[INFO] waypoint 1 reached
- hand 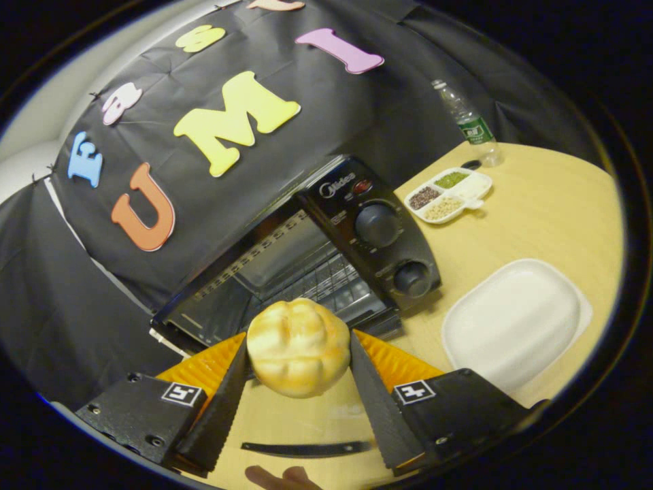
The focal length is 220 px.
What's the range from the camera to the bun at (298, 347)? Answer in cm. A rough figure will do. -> About 11 centimeters.
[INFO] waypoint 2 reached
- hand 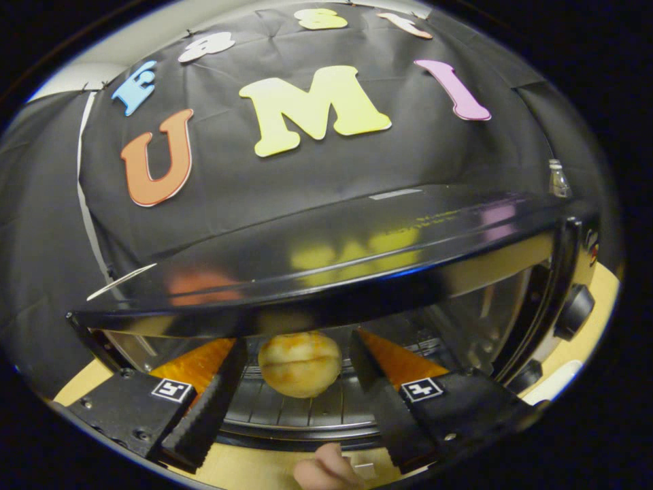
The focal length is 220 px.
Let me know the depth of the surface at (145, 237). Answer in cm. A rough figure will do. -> About 53 centimeters.
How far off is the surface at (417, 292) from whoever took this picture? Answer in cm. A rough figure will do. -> About 7 centimeters.
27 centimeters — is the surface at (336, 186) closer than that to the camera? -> No.
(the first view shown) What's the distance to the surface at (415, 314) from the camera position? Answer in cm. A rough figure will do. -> About 26 centimeters.
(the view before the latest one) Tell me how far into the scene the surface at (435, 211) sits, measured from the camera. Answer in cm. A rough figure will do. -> About 38 centimeters.
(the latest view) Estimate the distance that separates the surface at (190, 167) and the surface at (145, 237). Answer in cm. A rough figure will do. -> About 30 centimeters.
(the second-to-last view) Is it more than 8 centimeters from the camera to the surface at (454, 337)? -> Yes.
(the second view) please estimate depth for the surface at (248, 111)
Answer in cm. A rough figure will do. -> About 48 centimeters.
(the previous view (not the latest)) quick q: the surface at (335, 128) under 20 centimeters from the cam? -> No.
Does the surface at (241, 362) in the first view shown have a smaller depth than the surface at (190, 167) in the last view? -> Yes.
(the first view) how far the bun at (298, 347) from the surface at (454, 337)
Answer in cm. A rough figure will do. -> About 19 centimeters.
